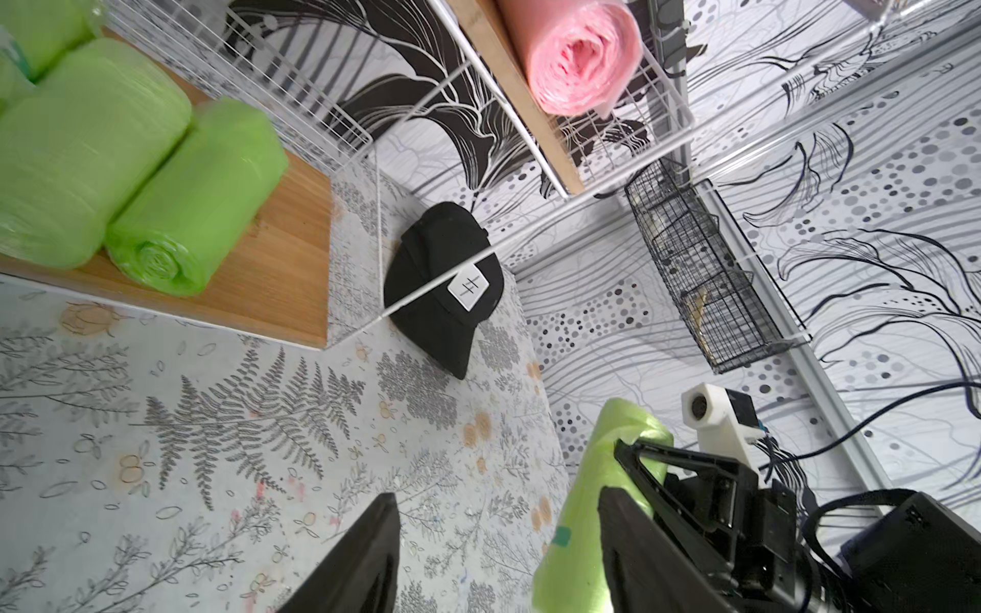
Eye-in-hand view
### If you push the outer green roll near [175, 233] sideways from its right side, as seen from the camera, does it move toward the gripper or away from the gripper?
away from the gripper

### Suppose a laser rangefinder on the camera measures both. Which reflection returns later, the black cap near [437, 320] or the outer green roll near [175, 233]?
the black cap

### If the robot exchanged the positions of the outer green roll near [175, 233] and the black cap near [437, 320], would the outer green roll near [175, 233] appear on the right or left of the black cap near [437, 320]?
right

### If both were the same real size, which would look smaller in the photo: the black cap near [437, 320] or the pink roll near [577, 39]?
the black cap

